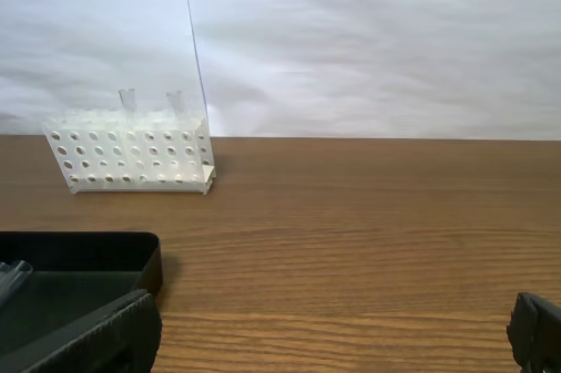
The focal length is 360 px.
Question: Would taping a card over the right half of the image leave the rack @ (130, 156) mostly uncovered?
(A) no (B) yes
Answer: (B) yes

Question: Which side of the rack @ (130, 156) do I nudge, left or right, so it ends up closer to the middle of the image?
(A) left (B) right
Answer: (A) left

